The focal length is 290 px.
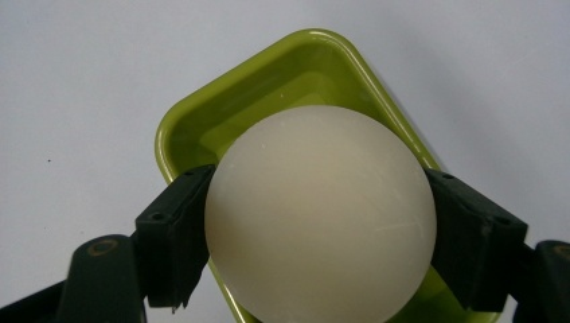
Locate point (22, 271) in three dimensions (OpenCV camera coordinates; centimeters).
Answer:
(-14.1, 5.9, 15.6)

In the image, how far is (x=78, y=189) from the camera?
0.159 metres

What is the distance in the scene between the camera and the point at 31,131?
169 millimetres

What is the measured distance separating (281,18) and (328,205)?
0.407ft

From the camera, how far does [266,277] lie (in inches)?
3.05

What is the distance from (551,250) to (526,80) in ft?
0.374

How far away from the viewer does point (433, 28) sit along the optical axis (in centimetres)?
14.8

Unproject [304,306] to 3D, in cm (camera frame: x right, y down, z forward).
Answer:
(0.5, 3.8, 7.6)

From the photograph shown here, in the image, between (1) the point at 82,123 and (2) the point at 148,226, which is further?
(1) the point at 82,123

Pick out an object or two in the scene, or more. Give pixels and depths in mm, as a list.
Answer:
- green dish (222,121): 137 mm
- cream ball (321,216): 74 mm

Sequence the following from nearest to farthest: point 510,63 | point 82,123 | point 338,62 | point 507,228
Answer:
point 507,228 → point 338,62 → point 510,63 → point 82,123

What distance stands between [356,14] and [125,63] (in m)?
0.133

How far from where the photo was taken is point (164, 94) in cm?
16.1

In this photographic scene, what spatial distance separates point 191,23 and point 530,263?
0.179 m

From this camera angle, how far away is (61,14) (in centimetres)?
17.9

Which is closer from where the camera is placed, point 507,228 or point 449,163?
point 507,228

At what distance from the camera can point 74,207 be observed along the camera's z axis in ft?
0.517

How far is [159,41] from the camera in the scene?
6.59 inches
